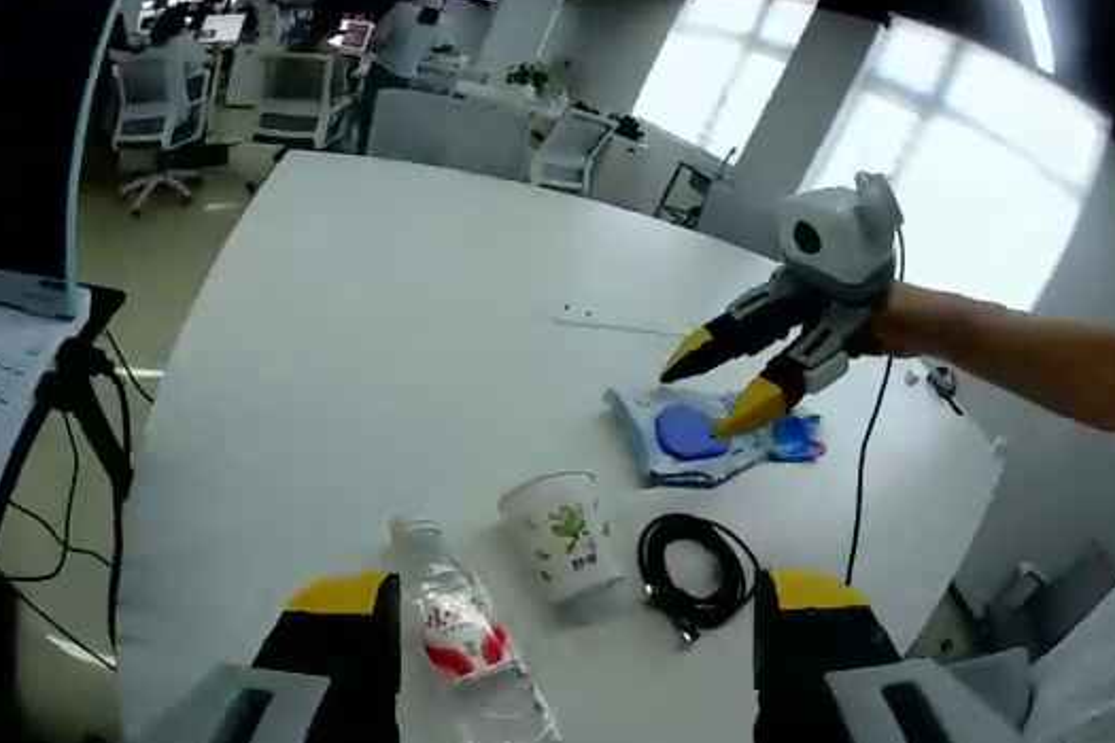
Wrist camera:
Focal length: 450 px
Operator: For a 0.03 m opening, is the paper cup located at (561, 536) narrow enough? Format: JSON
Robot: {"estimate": false}
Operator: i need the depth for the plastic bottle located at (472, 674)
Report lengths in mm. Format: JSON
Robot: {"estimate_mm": 184}
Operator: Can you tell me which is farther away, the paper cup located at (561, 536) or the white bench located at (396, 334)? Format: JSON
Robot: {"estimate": "white bench"}
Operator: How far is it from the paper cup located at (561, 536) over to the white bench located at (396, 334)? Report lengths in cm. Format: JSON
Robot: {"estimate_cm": 28.8}
